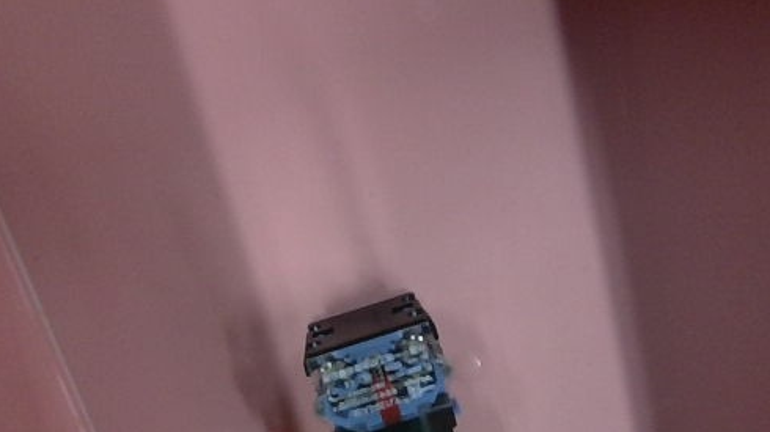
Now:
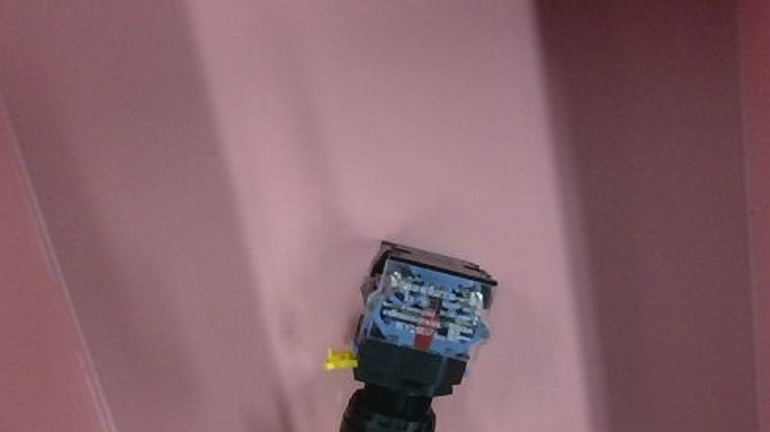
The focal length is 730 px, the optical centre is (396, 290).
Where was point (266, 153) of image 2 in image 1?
[273, 189]
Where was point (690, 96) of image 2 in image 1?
[726, 98]
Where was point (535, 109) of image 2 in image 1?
[562, 122]
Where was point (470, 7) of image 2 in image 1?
[488, 16]
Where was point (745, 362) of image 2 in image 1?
out of view
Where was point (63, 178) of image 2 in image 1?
[49, 232]
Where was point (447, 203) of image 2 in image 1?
[473, 230]
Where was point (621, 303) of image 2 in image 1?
[662, 323]
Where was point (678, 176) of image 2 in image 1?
[716, 184]
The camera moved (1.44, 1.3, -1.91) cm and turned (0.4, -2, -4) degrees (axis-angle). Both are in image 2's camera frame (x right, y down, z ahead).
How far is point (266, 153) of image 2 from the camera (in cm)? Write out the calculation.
Same point in image 1: (273, 189)
Lens distortion: small
With the camera's turn undone = (273, 189) rotated by (-0.4, 2, 4) degrees = (306, 187)
Disparity in x = 306 - 266 = 40 px
Pixels from centre = 306 - 396 = -90 px
Depth = (focal length * move right - pixels from centre * move ahead) / disparity = (730 * 1.44 - (-90) * (-1.91)) / 40 = (1051.2 - 171.9) / 40 = 879.3 / 40 = 22.0 cm
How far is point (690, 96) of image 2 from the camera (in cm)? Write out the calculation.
Same point in image 1: (726, 98)
Lens distortion: small
With the camera's turn undone = (726, 98) rotated by (-0.4, 2, 4) degrees = (769, 125)
Disparity in x = 769 - 690 = 79 px
Pixels from centre = 769 - 396 = 373 px
Depth = (focal length * move right - pixels from centre * move ahead) / disparity = (730 * 1.44 - 373 * (-1.91)) / 79 = (1051.2 - (-712.43)) / 79 = 1763.63 / 79 = 22.3 cm
